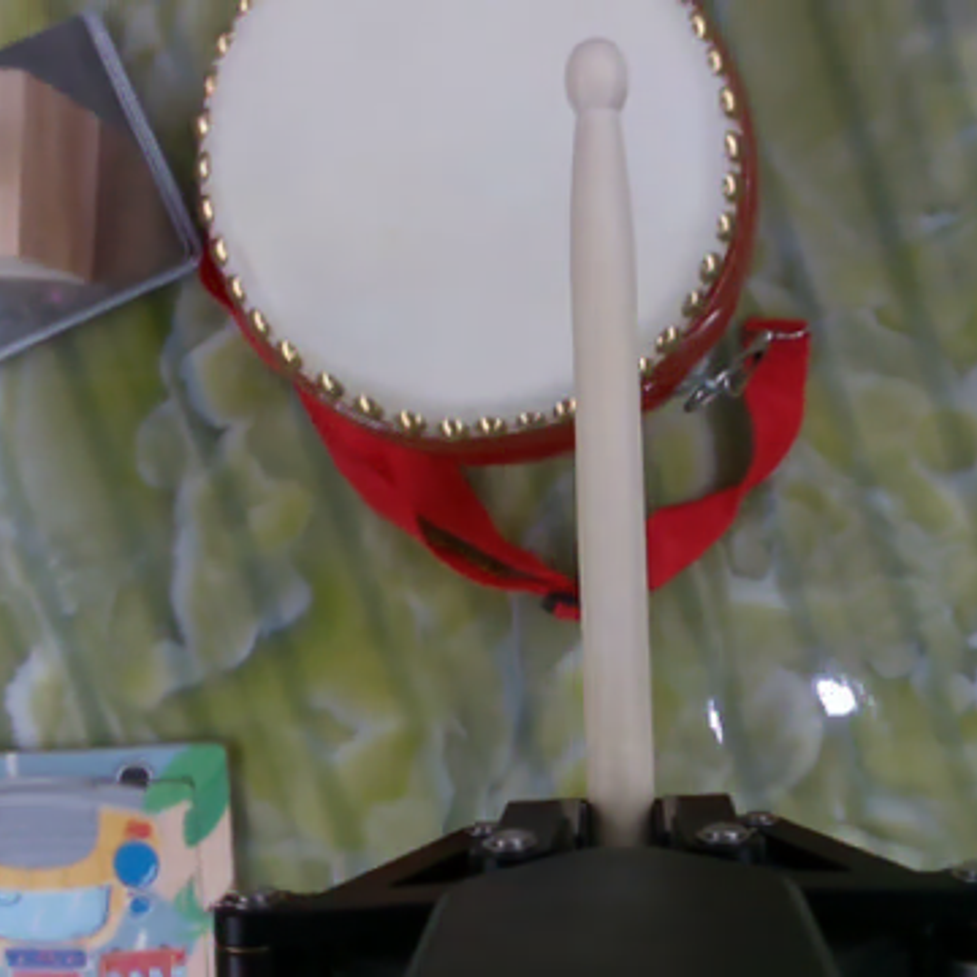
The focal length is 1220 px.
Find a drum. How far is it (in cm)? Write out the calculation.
Location: (389, 118)
Edges: (207, 232), (750, 232)
Span in pixels = 750 - 207 = 543 px
Physical span ~ 16.7 cm
Depth = focal length * physical span / span in pixels = 1220 * 16.7 / 543 = 37.5 cm
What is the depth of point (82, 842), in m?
0.492
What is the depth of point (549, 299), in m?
0.370
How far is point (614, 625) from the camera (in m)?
0.173
